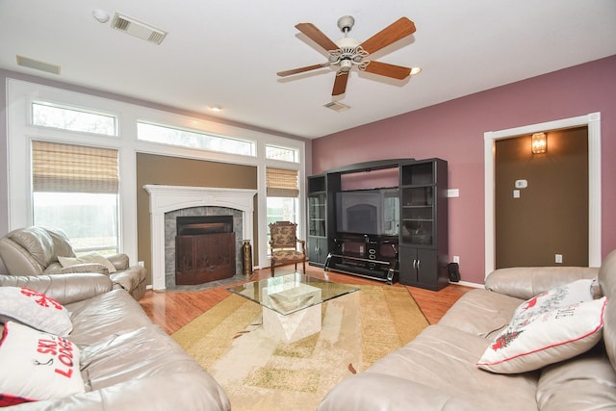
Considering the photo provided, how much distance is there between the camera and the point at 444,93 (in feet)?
12.9

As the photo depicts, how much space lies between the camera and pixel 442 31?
2541 millimetres

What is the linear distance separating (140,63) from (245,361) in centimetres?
319

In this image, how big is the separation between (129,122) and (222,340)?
3306 mm

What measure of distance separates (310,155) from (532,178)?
407 cm

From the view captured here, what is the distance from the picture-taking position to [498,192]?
15.0 feet

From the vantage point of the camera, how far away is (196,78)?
3.38 m

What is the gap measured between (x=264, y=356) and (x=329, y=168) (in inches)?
172

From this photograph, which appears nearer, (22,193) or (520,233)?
(22,193)

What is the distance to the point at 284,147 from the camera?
591 centimetres

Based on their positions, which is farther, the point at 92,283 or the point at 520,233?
the point at 520,233

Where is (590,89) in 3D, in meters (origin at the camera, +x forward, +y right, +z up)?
(3.10, 3.17, 1.30)

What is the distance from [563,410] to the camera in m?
0.80

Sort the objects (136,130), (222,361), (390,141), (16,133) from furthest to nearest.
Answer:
(390,141)
(136,130)
(16,133)
(222,361)

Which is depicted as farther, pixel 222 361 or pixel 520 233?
pixel 520 233

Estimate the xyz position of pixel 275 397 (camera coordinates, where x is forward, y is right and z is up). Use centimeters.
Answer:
(172, -20, -119)

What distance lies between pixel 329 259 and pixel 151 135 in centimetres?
362

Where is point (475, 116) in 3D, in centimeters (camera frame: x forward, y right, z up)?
(395, 240, 127)

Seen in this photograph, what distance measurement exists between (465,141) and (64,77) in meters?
5.36

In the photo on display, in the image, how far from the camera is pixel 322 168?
6.16 m

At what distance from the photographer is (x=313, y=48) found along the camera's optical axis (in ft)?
9.13

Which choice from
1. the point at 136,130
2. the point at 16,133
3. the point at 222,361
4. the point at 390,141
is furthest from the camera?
the point at 390,141

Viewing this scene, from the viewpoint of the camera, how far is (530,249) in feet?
14.1
